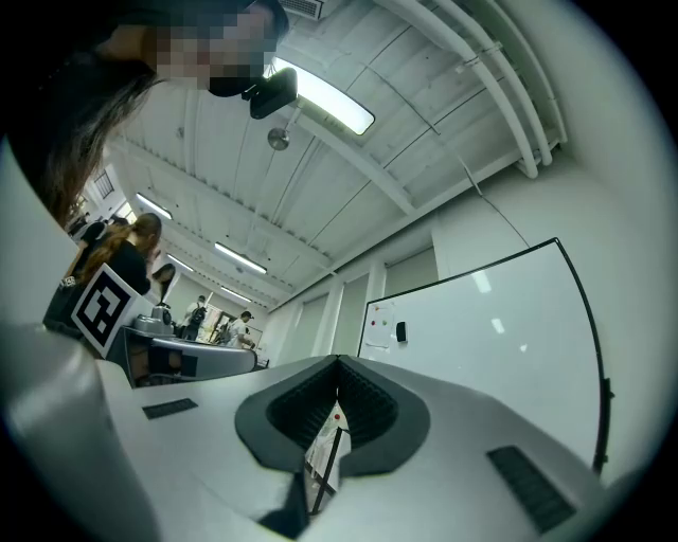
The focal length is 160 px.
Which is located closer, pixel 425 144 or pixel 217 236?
pixel 425 144

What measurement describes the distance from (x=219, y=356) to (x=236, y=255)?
344.6cm

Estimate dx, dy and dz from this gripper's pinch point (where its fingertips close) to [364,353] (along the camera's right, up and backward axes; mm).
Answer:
(177, -462, -881)

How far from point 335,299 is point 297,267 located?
1.245 metres

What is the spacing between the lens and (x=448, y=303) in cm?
70.0

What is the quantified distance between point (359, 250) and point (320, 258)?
0.830 metres

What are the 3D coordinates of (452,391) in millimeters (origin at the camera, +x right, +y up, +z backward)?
(53, -54, -55)

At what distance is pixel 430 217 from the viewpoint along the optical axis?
1546mm

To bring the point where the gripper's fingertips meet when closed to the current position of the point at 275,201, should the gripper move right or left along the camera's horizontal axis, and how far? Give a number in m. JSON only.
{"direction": "left", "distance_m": 0.881}

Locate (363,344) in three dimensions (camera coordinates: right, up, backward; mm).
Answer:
(169, -476, -1037)

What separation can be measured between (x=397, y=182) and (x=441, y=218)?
583 millimetres

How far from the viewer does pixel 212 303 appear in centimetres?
498.7

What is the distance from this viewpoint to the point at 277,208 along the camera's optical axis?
2.140 meters

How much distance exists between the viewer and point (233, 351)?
0.433 feet

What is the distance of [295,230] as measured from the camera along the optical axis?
96.96 inches

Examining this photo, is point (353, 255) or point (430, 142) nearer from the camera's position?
point (430, 142)

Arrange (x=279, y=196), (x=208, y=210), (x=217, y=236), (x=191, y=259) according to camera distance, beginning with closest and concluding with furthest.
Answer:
(x=279, y=196)
(x=208, y=210)
(x=217, y=236)
(x=191, y=259)

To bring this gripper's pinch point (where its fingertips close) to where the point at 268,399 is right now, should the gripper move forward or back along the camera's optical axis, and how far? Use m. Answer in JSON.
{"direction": "back", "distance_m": 0.054}

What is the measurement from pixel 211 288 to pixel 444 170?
23.430 feet

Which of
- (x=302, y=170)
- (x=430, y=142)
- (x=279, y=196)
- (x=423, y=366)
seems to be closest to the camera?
(x=423, y=366)

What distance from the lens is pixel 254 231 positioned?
2.656 metres

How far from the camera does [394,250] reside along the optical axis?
188.9cm

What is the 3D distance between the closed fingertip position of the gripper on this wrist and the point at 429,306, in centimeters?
84.4

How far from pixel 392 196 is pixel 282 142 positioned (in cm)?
110.1

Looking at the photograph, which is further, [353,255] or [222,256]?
[222,256]

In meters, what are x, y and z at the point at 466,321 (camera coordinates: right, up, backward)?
(0.563, -0.205, -0.584)

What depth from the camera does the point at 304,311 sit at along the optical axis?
4.004 metres
